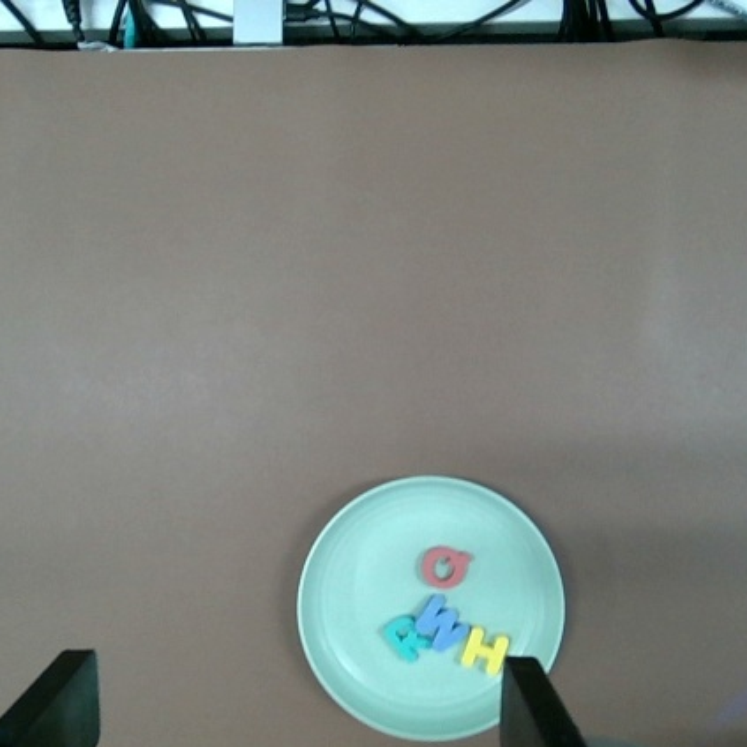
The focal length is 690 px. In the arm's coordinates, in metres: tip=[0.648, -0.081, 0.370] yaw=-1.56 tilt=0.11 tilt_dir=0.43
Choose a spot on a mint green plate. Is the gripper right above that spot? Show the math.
Mint green plate: at (361, 581)
Where the gripper would land: (353, 516)
Offset right in the picture: about 0.004 m
Offset up in the picture: about -0.053 m
Picture right, in the arm's axes = (cos(yaw), sin(yaw)) = (cos(-1.56), sin(-1.56)) = (0.011, -1.000)
Picture up, in the arm's axes = (-sin(yaw), cos(yaw)) = (1.000, 0.011)
Move = offset right * picture right + offset up * picture up = 0.004 * (0.011, -1.000) + (-0.053) * (1.000, 0.011) = (-0.053, -0.005) m
Goal = tip + move = (0.648, -0.081) + (-0.053, -0.005) = (0.595, -0.086) m
Distance to move = sqrt((-0.053)^2 + (-0.005)^2) = 0.053 m
Lined up (within 0.02 m)? 0.053 >= 0.02, so no
